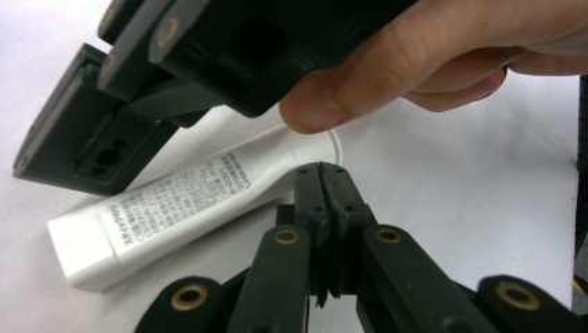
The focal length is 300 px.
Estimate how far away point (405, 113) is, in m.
0.165
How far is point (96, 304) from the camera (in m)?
0.092
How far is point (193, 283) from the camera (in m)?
0.060
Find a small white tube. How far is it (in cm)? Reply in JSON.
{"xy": [115, 235], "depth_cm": 8.3}
